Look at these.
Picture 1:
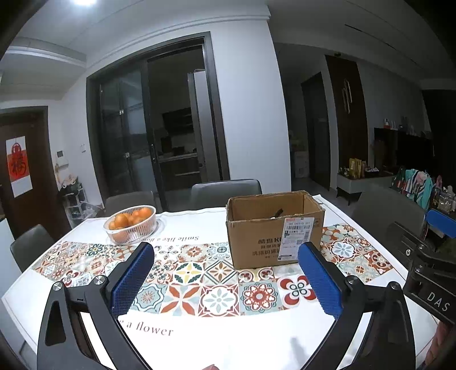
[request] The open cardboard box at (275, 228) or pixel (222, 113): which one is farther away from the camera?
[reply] pixel (222, 113)
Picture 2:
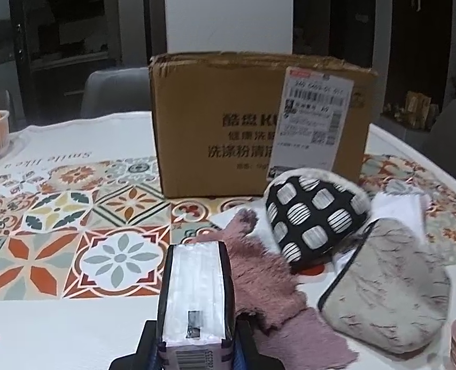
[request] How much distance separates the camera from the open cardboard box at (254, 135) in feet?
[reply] 1.1 feet
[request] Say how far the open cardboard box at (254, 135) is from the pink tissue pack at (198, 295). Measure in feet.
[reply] 0.8 feet
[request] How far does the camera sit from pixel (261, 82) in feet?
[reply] 1.0 feet
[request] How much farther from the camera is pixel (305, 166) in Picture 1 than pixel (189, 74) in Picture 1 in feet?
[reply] 6.3 feet
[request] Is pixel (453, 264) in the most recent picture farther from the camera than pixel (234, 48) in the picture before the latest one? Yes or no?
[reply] no
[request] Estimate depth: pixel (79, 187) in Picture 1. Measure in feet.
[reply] 5.4 feet
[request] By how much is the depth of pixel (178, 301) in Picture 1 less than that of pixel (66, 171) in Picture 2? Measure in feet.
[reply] 0.3 feet
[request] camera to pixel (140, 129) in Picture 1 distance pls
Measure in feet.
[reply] 5.3 feet
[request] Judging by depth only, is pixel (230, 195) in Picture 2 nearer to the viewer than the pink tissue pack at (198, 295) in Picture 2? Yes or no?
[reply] no
